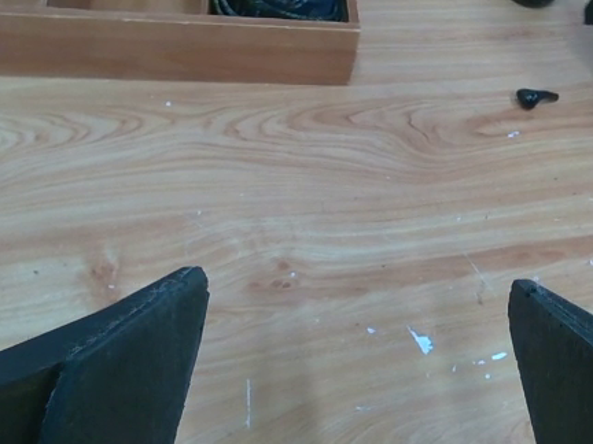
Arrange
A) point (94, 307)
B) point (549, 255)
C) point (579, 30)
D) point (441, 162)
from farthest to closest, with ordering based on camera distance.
point (579, 30) > point (441, 162) > point (549, 255) > point (94, 307)

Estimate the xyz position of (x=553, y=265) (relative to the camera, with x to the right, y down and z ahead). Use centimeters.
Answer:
(15.2, 2.6, 30.2)

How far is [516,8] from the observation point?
0.402 meters

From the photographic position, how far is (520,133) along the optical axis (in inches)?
13.61

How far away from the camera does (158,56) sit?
32.8 centimetres

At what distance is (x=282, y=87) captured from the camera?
0.351 meters

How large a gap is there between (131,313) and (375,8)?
34.0 centimetres

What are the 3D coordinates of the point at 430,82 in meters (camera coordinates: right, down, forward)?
(0.092, -0.096, 0.360)

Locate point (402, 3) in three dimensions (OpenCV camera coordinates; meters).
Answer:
(0.080, -0.164, 0.395)

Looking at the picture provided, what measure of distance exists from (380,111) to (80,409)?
29.0cm

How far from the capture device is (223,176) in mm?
318

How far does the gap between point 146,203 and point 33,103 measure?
9.7 cm

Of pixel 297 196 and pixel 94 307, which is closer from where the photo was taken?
pixel 94 307

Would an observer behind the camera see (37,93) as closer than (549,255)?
No

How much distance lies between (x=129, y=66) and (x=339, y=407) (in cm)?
23.3

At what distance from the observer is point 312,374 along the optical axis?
26.8cm

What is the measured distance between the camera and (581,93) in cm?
36.6

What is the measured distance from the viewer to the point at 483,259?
302 millimetres

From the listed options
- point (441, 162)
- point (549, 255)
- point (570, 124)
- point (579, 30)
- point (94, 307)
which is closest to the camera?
point (94, 307)

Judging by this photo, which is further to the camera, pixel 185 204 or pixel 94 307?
pixel 185 204

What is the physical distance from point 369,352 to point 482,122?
176 millimetres

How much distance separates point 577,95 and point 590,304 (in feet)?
0.528

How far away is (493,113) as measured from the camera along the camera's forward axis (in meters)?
0.352
